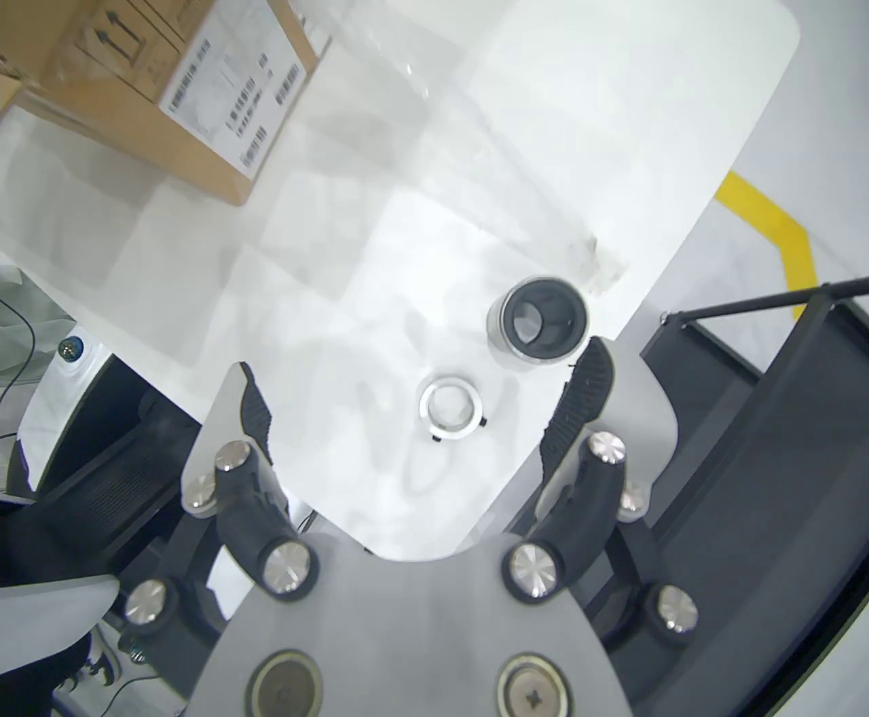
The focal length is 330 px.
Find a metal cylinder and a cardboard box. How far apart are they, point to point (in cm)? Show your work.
Metal cylinder: pixel (538, 322), depth ~ 24.9 cm
Cardboard box: pixel (191, 88), depth ~ 18.3 cm
Offset in the image plane ~ 26.7 cm
Depth offset = 24.9 - 18.3 = 6.6 cm
Total distance = sqrt(offset in the image plane**2 + depth offset**2) = sqrt(26.7**2 + 6.6**2) = 27.5 cm
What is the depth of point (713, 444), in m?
0.735
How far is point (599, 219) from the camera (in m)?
0.243
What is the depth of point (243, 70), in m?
0.206
